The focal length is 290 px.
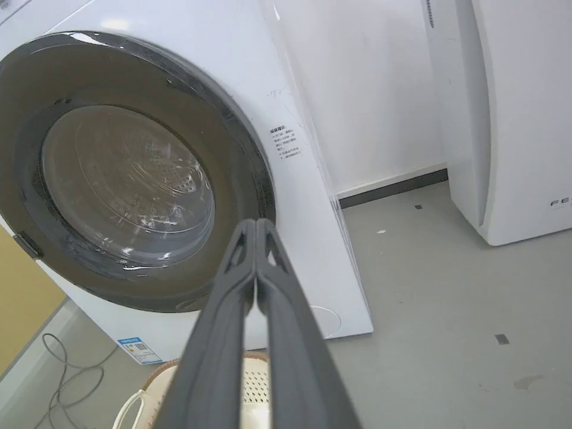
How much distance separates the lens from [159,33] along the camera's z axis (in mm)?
336

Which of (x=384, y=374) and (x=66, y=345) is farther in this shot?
(x=66, y=345)

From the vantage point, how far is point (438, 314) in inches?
25.44

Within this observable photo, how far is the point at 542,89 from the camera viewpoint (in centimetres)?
50.9

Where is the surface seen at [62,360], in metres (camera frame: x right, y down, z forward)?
(-0.783, 0.515, 0.933)

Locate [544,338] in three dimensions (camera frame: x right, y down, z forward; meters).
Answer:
(0.447, 0.215, 0.543)

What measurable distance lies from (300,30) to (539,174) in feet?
2.053

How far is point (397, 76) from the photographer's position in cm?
82.7

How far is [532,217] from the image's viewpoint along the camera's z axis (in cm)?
66.5

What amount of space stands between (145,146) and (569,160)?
0.762 metres

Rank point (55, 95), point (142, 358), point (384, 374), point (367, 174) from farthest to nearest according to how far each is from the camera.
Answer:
1. point (367, 174)
2. point (142, 358)
3. point (384, 374)
4. point (55, 95)

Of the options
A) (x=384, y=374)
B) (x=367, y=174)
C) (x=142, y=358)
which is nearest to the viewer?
(x=384, y=374)

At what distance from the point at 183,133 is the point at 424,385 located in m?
0.586

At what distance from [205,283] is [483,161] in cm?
60.3

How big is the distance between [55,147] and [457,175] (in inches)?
33.92

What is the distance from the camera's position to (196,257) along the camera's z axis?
516 mm

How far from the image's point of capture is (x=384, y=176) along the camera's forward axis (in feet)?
3.240

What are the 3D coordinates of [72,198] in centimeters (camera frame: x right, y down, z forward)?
(-39.5, -3.1, 49.8)

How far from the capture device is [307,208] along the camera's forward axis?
46.4 cm

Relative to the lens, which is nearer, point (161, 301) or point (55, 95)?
point (55, 95)

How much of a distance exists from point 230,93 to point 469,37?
1.382ft

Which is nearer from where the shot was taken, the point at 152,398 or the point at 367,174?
the point at 152,398

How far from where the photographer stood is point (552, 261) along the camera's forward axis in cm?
65.2
